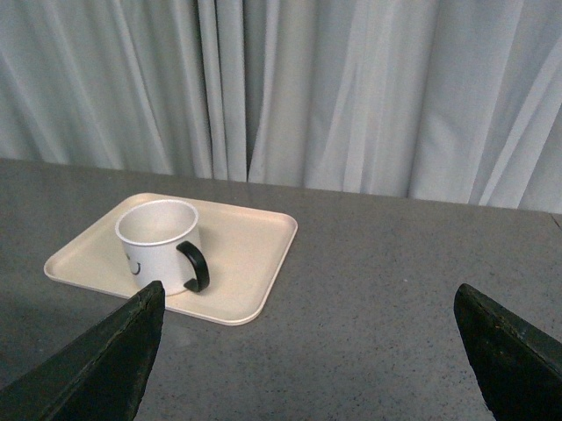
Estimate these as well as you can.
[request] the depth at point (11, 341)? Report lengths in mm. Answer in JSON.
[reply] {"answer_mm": 371}
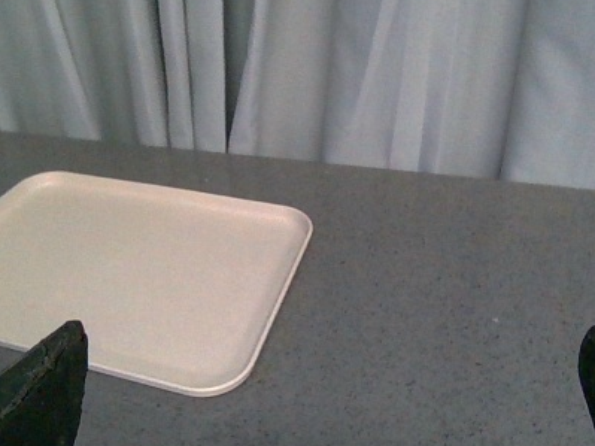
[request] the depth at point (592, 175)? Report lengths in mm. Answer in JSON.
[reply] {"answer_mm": 588}
